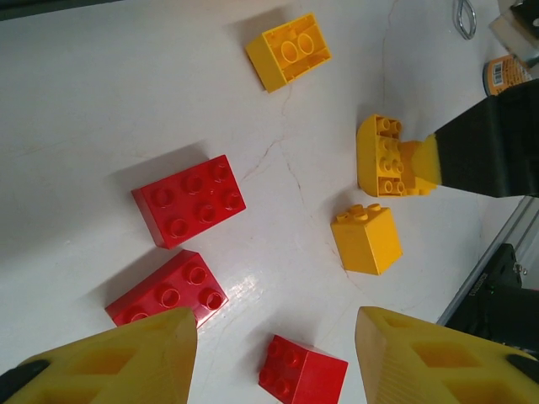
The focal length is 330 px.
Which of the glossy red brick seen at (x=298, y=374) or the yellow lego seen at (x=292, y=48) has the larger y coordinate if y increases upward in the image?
the yellow lego

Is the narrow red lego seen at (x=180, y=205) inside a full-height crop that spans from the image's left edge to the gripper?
yes

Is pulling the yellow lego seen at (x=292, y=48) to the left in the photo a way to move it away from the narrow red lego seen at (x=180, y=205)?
no

